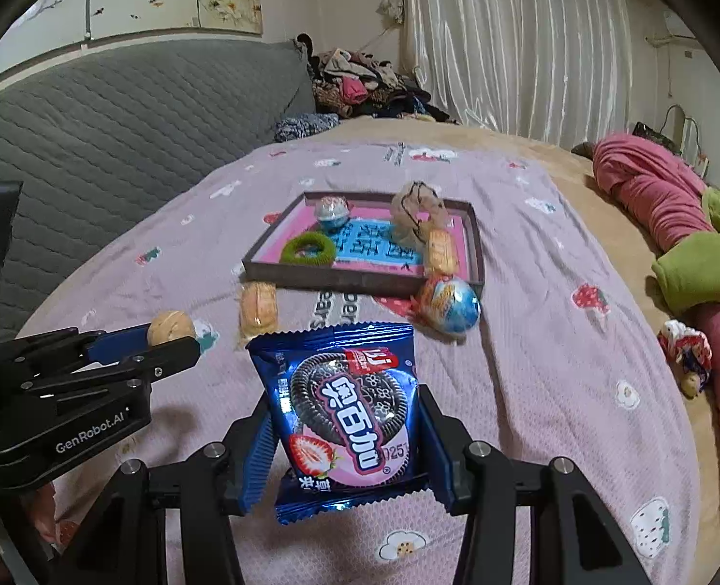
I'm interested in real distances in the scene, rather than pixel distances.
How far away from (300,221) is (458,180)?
14.07 inches

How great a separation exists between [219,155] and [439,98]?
6.444 feet

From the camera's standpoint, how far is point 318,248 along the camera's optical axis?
425 mm

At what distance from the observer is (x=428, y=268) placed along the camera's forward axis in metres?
0.335

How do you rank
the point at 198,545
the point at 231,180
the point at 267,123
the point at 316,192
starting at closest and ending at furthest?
the point at 198,545 → the point at 316,192 → the point at 231,180 → the point at 267,123

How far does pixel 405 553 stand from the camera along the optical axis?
0.440ft

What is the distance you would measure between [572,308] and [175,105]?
1.114 m

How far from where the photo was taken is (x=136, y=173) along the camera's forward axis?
0.593 meters

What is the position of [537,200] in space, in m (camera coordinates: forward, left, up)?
(0.550, -0.393, 0.210)

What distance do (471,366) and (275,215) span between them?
432mm

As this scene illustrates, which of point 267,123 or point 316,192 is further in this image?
point 267,123

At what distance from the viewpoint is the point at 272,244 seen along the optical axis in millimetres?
440

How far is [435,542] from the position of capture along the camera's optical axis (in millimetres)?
139

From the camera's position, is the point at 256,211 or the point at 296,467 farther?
the point at 256,211

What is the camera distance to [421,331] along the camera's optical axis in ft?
0.968

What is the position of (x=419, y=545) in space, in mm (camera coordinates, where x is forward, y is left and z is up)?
(139, -41, -163)

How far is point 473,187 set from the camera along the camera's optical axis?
1.870ft

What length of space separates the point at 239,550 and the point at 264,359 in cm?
15.8

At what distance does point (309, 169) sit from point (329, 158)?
110 millimetres

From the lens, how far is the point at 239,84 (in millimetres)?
935

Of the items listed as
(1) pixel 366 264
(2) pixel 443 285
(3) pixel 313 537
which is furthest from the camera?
(1) pixel 366 264

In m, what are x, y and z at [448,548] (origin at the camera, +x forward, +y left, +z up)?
(0.135, -0.062, -0.166)

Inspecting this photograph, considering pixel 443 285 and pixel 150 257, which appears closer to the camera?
pixel 443 285
